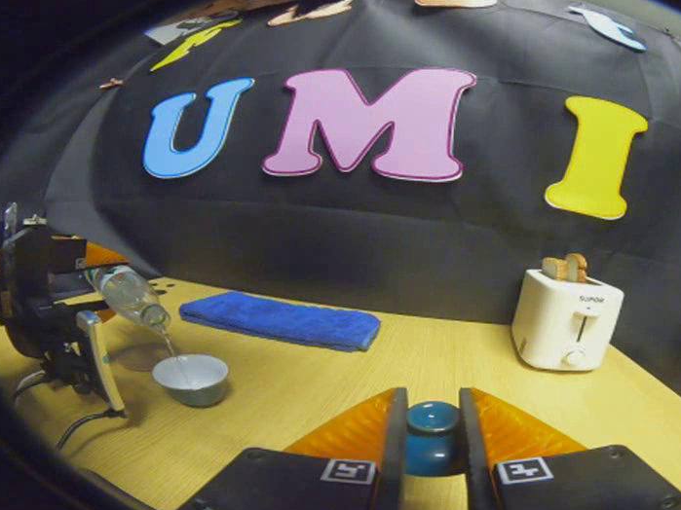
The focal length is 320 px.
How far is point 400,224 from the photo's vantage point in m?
0.579

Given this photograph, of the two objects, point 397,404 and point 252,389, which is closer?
point 397,404

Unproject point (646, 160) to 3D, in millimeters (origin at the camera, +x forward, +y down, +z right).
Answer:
(366, -249, 582)

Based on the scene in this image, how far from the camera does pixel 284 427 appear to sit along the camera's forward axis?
0.258 metres

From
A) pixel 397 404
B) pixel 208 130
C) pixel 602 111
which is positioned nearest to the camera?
pixel 397 404

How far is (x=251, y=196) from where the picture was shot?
65.9 cm

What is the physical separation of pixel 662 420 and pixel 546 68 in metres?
0.745

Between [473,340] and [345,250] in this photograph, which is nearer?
[473,340]

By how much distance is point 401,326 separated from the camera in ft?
1.861

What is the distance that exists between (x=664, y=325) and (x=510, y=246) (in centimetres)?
45.6

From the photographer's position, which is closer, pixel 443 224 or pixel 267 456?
pixel 267 456

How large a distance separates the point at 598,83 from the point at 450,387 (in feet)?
2.410

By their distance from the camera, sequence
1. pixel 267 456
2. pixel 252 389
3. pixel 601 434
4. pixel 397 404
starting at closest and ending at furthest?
pixel 267 456
pixel 397 404
pixel 601 434
pixel 252 389

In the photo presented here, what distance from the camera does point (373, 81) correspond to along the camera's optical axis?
1.833 ft

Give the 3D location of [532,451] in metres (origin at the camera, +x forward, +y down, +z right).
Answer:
(0.063, 0.070, 0.054)

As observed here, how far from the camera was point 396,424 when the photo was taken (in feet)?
0.322

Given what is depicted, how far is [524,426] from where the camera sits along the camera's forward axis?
0.262 feet

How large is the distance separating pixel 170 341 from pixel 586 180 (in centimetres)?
80.4

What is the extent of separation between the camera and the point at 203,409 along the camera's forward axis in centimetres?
27.1

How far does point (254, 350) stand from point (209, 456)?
245 mm

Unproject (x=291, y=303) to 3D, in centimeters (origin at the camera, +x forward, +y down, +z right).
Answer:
(68.8, 11.9, -11.3)

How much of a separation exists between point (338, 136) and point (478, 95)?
0.290m

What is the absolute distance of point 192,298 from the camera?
67.3 cm
